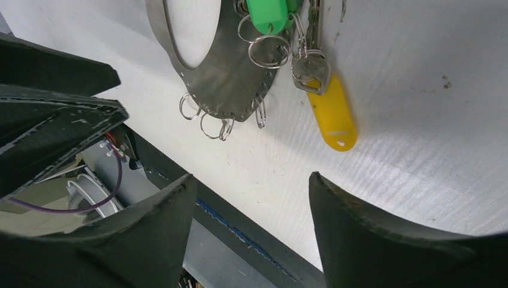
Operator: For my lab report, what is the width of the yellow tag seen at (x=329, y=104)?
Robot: 1.9 centimetres
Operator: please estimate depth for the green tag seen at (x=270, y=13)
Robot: 12.5 centimetres
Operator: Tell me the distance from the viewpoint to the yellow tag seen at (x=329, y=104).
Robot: 14.1 centimetres
